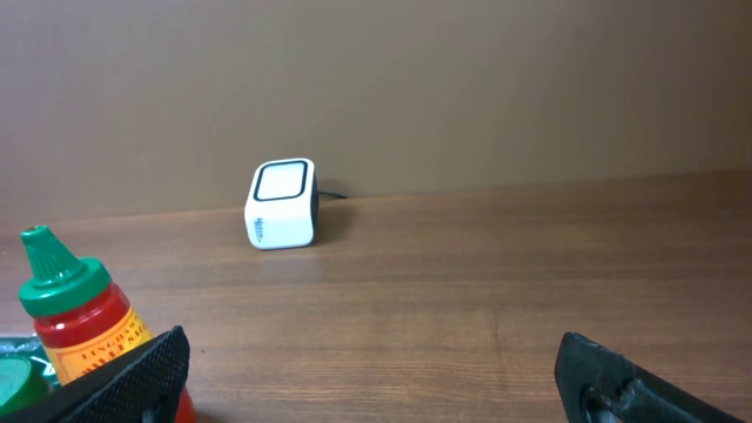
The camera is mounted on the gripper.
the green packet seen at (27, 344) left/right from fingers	Left 331 mm.
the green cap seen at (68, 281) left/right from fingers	Left 165 mm.
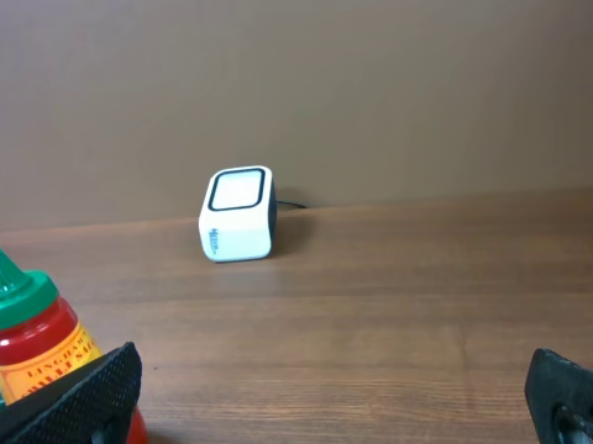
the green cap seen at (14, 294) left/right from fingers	Left 165 mm.
